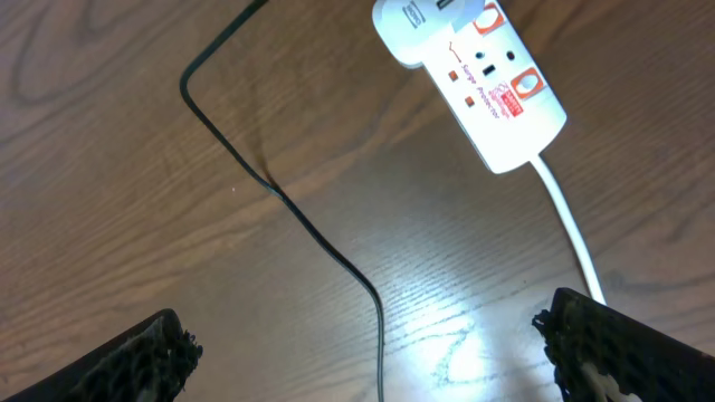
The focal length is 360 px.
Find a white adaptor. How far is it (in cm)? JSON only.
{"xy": [477, 51], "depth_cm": 25.7}
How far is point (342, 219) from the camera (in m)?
0.326
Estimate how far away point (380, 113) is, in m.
0.302
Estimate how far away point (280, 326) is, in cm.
35.9
